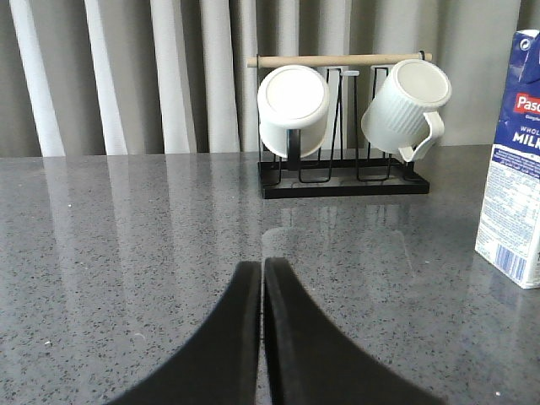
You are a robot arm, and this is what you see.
1. Measure the width of the cup seen at column 415, row 89 from the image.
about 9.0 cm
2. How far back from the lens is the cup seen at column 415, row 89?
about 48.6 cm
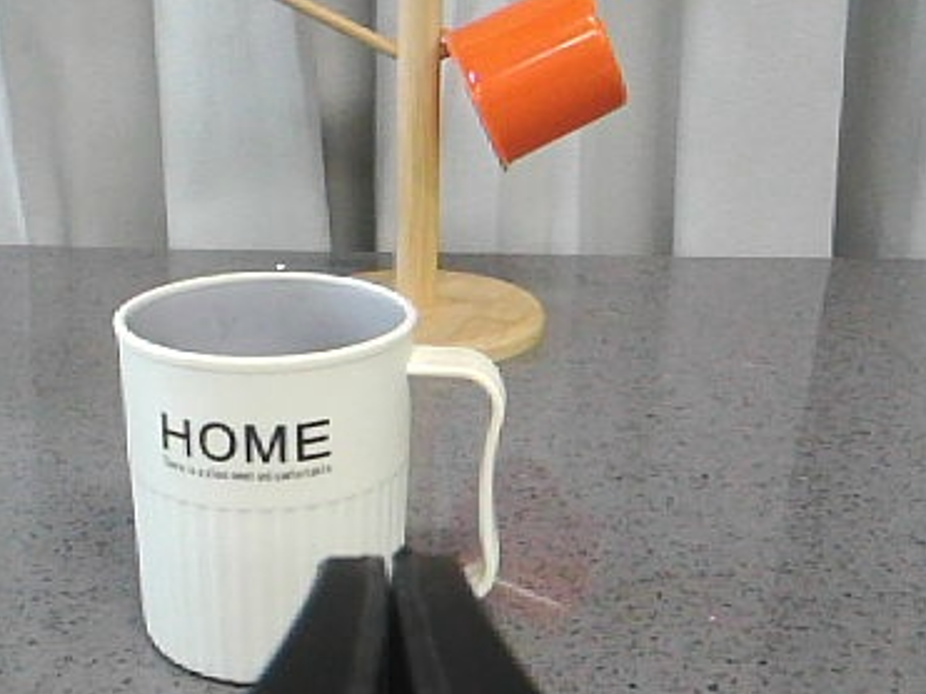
3. How far back from the lens is the cup seen at column 537, row 63?
about 55.9 cm
